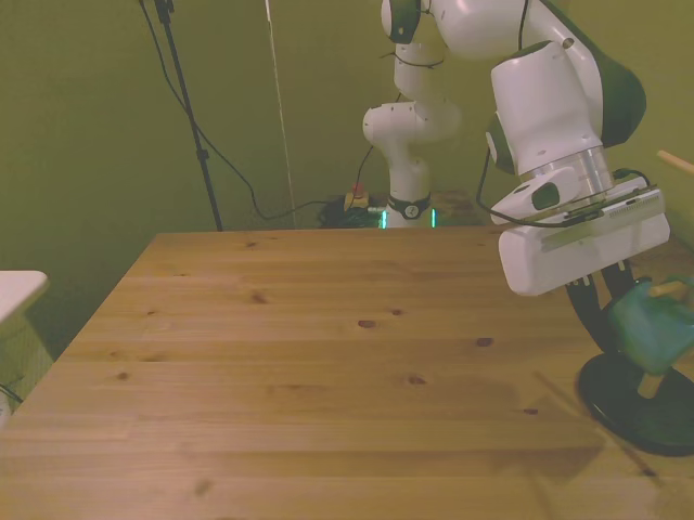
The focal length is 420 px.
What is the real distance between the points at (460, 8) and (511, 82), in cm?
24.4
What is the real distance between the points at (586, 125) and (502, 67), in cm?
10.7
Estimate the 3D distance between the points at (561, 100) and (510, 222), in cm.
13.1
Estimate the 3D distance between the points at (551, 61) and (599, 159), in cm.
11.1
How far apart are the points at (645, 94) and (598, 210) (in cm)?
16.5
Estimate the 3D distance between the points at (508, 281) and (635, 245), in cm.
14.5
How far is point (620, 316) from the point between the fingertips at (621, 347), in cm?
3.4
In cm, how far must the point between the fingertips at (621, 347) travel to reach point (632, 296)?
5.7
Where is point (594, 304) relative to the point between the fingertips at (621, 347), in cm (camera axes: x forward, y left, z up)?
-1.6, 3.9, 4.8
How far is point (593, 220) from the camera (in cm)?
45.5
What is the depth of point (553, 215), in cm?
43.0
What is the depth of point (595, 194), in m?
0.441
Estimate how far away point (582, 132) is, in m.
0.431
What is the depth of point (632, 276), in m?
0.464
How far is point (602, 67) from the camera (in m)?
0.510
